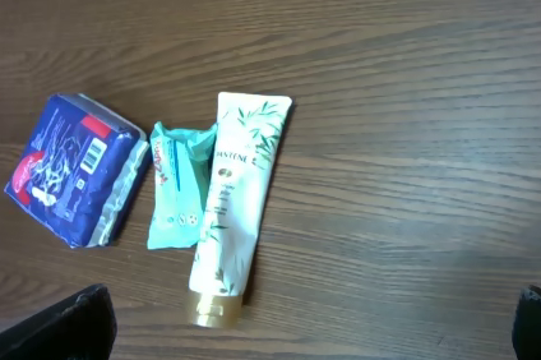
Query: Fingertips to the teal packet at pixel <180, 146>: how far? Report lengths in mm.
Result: 330
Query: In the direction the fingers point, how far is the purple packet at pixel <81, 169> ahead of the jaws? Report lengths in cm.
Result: 29.1
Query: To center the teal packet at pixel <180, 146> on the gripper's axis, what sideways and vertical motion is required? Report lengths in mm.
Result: left 127, down 85
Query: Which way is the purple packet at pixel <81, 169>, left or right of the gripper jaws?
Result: left
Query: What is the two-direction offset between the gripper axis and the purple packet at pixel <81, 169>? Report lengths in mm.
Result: left 230, down 109
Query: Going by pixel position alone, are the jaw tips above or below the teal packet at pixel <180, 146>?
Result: below
